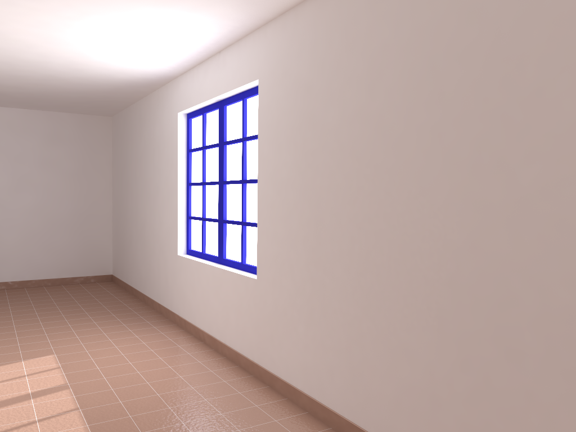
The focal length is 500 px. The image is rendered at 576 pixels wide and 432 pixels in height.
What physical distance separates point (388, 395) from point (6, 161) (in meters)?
6.41

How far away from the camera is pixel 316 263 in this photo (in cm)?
296

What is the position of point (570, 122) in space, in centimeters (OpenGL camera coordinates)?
(95, 31, -167)

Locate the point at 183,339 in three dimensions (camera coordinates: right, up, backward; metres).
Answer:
(-0.95, -1.12, -4.54)

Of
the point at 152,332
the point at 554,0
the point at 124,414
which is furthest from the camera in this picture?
the point at 152,332

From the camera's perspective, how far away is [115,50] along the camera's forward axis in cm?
412

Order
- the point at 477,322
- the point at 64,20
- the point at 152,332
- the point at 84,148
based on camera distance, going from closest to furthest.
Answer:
the point at 477,322, the point at 64,20, the point at 152,332, the point at 84,148

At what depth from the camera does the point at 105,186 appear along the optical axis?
297 inches

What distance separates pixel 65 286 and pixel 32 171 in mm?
1691

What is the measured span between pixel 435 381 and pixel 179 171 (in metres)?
3.55

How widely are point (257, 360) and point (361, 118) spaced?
6.37 feet

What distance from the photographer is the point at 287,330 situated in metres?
3.24

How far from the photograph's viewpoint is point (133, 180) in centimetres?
654

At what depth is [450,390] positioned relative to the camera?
6.93ft

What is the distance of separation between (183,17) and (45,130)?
466 cm

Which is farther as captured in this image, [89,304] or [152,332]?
[89,304]

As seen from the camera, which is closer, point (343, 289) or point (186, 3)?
point (343, 289)

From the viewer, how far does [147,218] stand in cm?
600

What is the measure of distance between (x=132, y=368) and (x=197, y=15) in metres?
2.59

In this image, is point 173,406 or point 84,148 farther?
point 84,148

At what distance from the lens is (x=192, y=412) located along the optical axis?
301cm

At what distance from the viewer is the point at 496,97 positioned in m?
1.91

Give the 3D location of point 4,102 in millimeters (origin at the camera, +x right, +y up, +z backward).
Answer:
(-3686, 1472, -6479)
